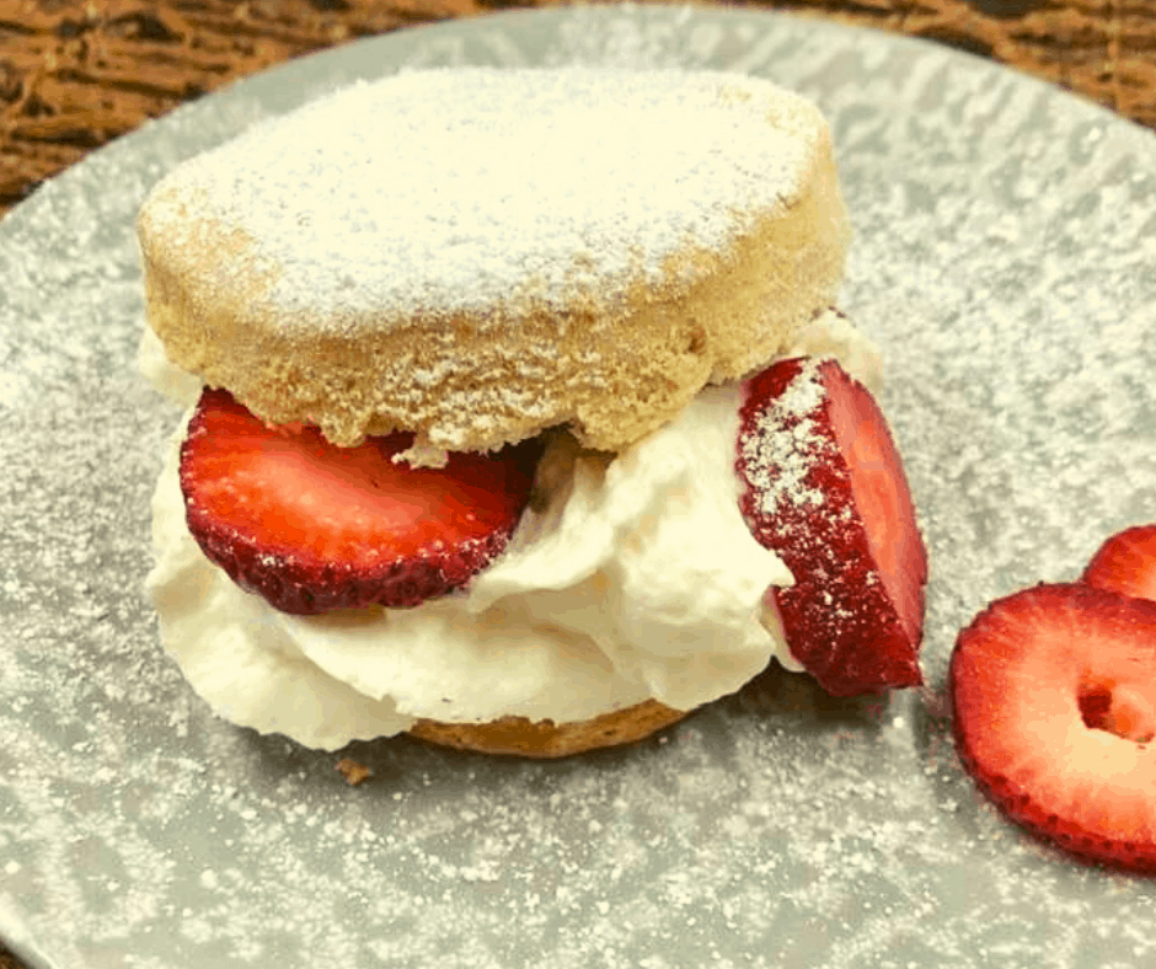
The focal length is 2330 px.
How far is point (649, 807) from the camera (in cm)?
23.5
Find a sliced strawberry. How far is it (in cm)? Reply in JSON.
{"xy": [341, 510], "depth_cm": 22.7}
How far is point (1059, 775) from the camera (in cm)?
22.3
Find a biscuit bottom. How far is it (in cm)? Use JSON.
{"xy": [551, 732], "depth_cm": 23.9}
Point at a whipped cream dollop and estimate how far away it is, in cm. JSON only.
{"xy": [528, 614], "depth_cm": 23.5}
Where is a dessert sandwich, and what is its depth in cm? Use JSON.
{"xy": [520, 412], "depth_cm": 22.3}
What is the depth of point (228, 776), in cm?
23.9
